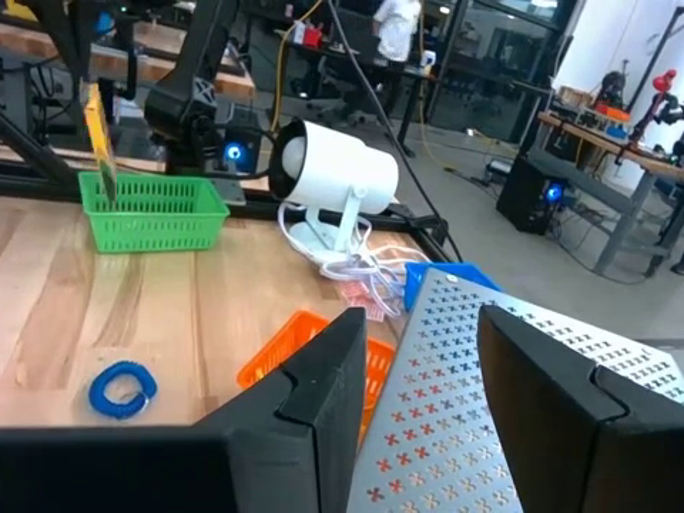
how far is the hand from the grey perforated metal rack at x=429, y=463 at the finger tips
Roughly 0.153 m.
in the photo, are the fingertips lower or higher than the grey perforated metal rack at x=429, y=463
Higher.
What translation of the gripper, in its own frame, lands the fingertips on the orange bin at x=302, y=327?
0.090 m to the left, then 0.158 m down, then 0.284 m forward.
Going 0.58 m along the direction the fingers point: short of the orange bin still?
No.
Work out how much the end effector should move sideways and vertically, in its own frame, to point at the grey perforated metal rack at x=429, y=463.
0.010 m to the right, then 0.126 m down.
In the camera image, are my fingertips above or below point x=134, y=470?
Above.
